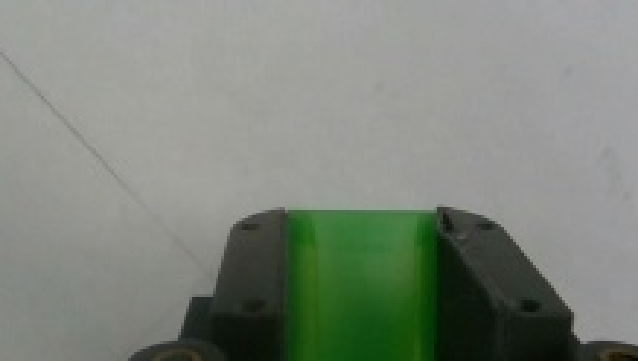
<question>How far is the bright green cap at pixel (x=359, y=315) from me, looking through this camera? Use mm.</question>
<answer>Approximately 93 millimeters</answer>
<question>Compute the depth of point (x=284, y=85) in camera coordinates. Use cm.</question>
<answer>Approximately 15.7 centimeters</answer>
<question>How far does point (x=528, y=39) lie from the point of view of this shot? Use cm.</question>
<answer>Approximately 16.2 centimeters</answer>
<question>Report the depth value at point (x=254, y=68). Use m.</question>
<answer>Approximately 0.158 meters</answer>
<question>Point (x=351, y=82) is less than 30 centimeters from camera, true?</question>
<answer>Yes</answer>
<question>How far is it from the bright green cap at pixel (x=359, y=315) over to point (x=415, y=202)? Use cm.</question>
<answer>Approximately 6.1 centimeters</answer>
